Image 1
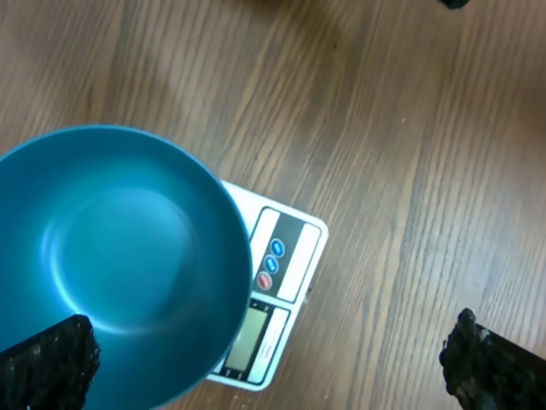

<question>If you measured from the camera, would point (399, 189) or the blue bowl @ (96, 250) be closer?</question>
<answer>blue bowl @ (96, 250)</answer>
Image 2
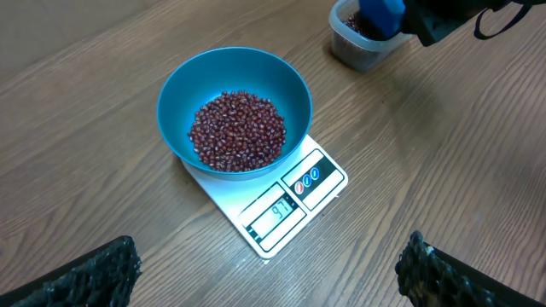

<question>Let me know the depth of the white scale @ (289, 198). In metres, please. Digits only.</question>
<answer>0.34</answer>
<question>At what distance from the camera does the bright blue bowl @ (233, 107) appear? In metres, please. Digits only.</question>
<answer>0.35</answer>
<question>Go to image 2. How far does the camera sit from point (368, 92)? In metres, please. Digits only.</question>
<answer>0.45</answer>
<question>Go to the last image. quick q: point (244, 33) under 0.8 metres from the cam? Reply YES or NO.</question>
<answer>YES</answer>
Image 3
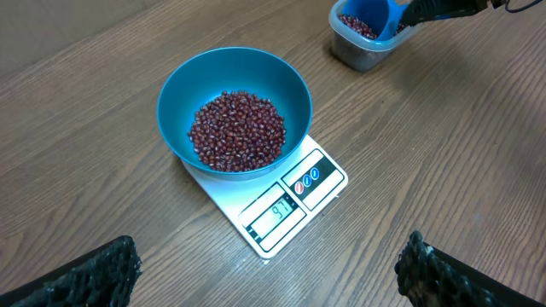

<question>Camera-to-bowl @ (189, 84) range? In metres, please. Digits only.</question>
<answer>0.34</answer>
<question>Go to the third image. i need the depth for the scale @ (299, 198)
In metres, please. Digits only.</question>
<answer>0.35</answer>
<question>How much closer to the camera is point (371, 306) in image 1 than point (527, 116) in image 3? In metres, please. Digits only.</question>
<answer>0.11</answer>
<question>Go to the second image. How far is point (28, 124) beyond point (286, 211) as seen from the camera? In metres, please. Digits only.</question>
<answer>0.05</answer>
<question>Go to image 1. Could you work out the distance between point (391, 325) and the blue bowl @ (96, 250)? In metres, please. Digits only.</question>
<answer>0.26</answer>
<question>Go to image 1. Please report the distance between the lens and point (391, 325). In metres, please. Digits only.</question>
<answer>0.34</answer>
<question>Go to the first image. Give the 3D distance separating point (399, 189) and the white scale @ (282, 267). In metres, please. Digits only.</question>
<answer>0.13</answer>
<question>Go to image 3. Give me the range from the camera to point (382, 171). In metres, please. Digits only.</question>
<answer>0.39</answer>
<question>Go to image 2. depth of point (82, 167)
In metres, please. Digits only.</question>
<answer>0.37</answer>
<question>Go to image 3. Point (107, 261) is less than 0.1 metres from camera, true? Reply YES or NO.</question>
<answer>YES</answer>
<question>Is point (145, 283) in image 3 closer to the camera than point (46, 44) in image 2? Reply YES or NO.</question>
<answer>YES</answer>
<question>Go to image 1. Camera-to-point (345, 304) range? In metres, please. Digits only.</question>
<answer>0.33</answer>
